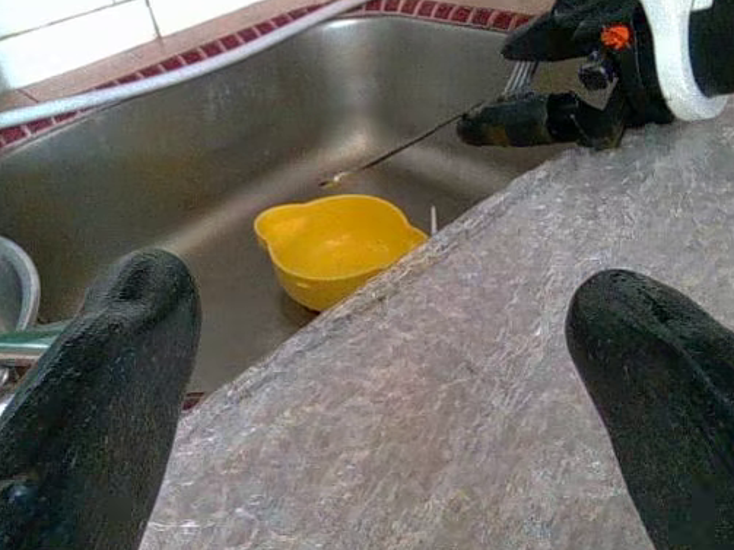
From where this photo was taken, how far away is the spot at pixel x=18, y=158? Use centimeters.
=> 39.1 cm
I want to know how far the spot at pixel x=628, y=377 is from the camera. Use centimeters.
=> 8.4 cm
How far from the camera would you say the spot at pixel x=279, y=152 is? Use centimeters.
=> 55.2 cm
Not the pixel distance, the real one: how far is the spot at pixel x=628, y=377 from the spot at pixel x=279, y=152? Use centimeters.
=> 50.0 cm
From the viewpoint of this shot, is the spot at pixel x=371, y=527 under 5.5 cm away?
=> no
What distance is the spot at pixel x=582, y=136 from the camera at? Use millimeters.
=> 257 mm
